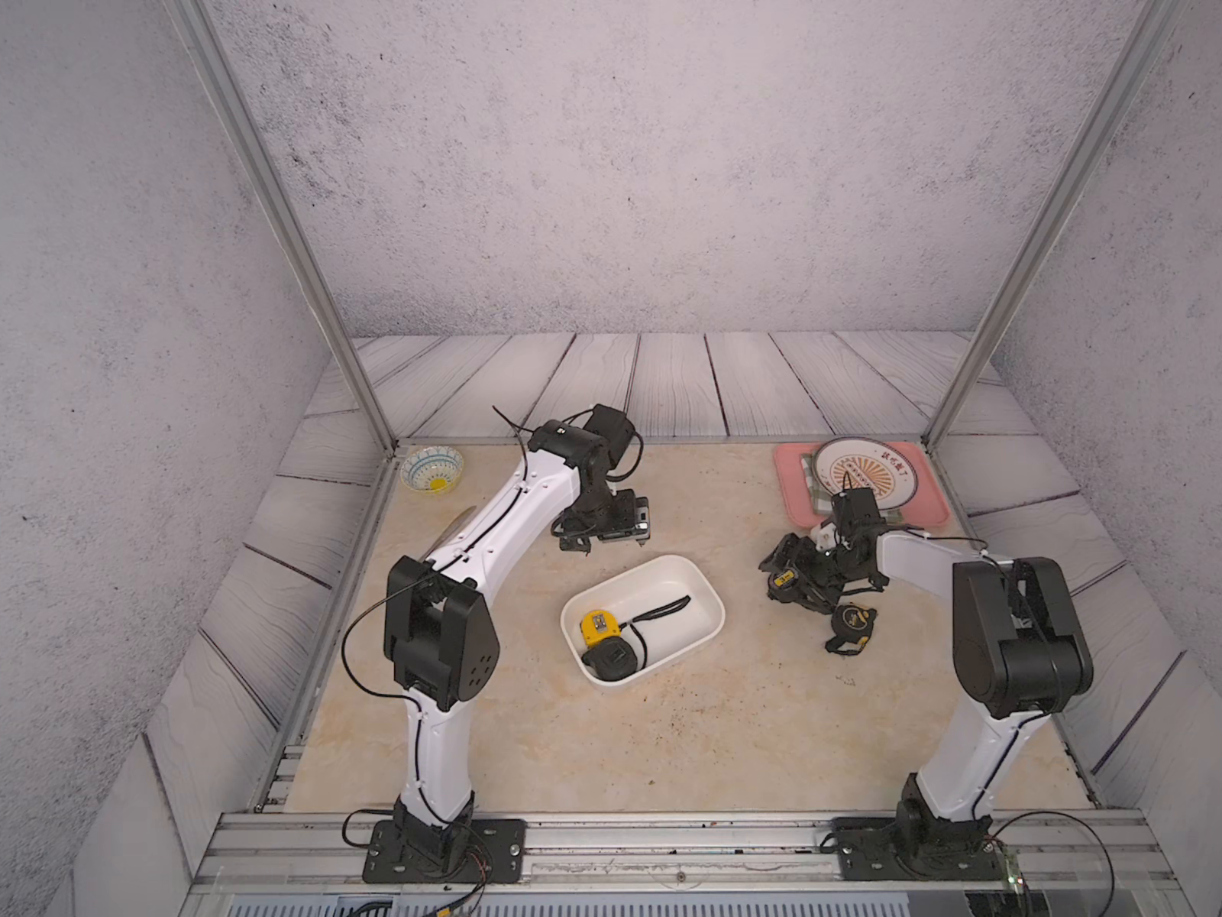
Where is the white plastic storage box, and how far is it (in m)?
(668, 605), 0.978 m
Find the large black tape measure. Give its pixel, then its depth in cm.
(615, 659), 87.7 cm
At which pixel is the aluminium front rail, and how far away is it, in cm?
(1128, 864), 73.0 cm
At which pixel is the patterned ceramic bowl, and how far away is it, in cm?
(425, 469), 116.3 cm
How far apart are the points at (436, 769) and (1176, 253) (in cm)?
105.8
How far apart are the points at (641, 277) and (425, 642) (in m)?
0.72
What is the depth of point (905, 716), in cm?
86.5
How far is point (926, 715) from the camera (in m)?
0.86
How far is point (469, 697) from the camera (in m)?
0.54
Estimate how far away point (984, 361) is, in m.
1.09
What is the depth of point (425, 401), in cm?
120.8
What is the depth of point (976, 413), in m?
1.15
